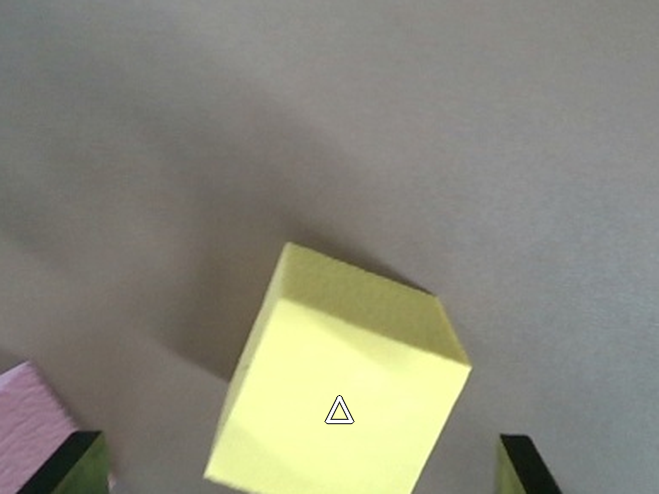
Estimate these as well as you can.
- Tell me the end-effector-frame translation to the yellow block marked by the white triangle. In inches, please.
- Right: 0.4 inches, then up: 0.2 inches, then forward: 1.1 inches.
